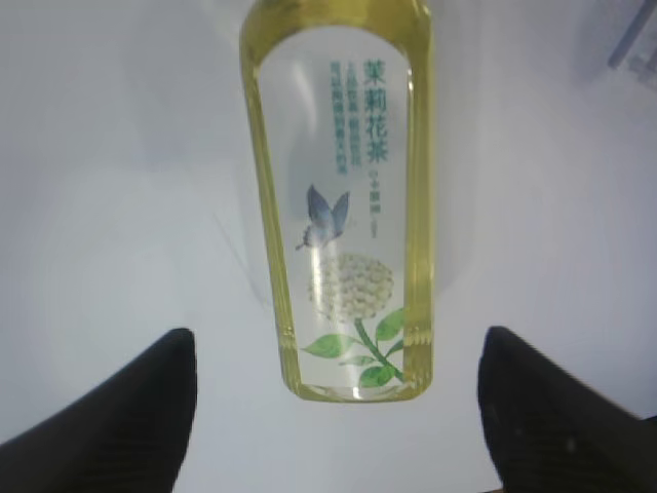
- In the image seen by the wrist camera, must the arm shift upward or downward to aim at the bottle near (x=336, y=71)?
- Up.
- how far ahead along the gripper direction is the bottle
Use meters.
- 0.047 metres.
